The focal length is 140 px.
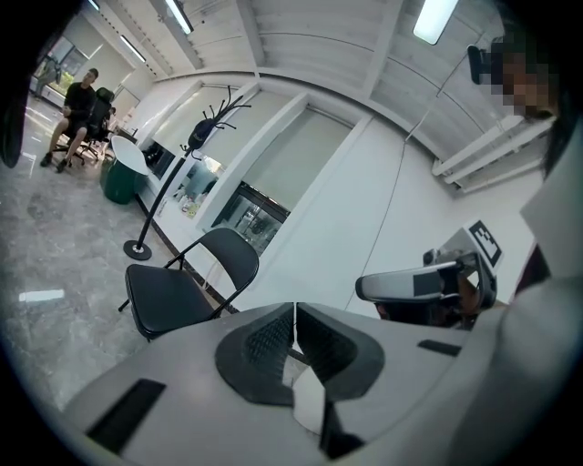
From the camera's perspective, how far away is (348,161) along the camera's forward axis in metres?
1.24

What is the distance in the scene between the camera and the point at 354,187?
3.963 feet

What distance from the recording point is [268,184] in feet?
4.80

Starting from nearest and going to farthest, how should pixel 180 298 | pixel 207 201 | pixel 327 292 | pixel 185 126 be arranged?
pixel 180 298 < pixel 327 292 < pixel 207 201 < pixel 185 126

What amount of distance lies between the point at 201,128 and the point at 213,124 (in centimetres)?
12.6

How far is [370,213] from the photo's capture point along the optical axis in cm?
117.3

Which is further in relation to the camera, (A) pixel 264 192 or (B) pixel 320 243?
(A) pixel 264 192

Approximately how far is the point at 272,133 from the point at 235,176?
0.68 m

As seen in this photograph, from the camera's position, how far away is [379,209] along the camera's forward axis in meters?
1.17

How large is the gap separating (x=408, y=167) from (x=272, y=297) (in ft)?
6.45

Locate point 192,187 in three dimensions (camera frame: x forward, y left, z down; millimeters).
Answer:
(1792, 1573, -732)

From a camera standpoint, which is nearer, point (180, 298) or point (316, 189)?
point (180, 298)

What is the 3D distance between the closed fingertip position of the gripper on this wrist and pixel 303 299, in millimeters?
1177

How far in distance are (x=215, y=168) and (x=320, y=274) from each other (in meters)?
2.02

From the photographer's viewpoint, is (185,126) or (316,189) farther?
(185,126)

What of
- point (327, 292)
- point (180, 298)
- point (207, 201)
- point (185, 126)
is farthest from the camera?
point (185, 126)

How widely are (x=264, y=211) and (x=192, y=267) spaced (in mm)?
1021

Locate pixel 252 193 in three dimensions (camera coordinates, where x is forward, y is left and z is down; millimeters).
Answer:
(1551, 488, -481)

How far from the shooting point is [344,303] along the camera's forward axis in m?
1.12

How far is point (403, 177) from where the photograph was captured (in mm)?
1173

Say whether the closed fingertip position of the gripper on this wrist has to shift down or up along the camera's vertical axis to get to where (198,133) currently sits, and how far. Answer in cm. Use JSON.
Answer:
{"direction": "up", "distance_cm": 85.6}

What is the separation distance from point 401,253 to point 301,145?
5.235 feet

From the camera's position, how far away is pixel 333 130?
145.2 cm

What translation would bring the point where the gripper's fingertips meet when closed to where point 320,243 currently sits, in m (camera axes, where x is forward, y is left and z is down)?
(1.080, -0.221, 0.030)

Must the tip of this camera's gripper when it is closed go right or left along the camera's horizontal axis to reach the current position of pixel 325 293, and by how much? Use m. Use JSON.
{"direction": "right", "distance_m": 0.271}

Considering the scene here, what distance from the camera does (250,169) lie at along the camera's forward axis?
1.50 meters

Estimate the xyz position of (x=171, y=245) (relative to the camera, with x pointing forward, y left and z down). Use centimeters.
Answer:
(130.1, 143.8, 13.3)
